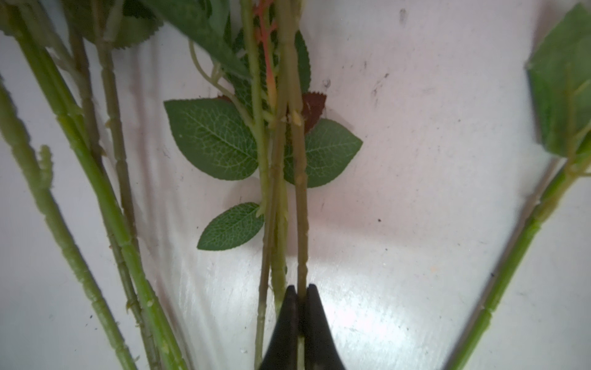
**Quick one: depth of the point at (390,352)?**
118 millimeters.

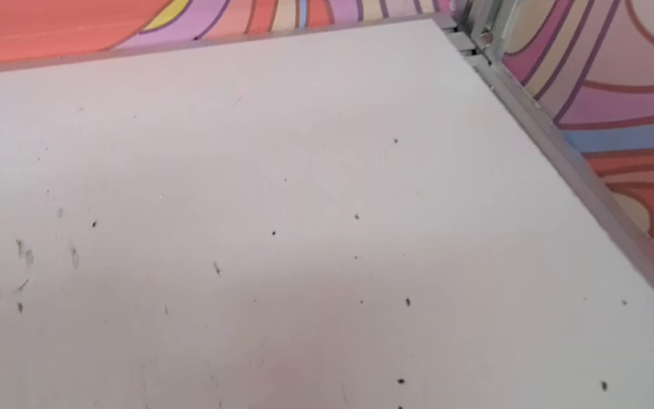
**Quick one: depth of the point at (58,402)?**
220 millimeters.

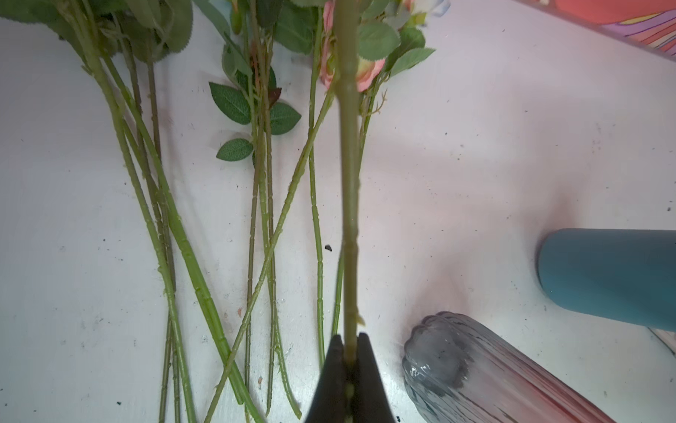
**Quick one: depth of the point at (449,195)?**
302 millimeters.

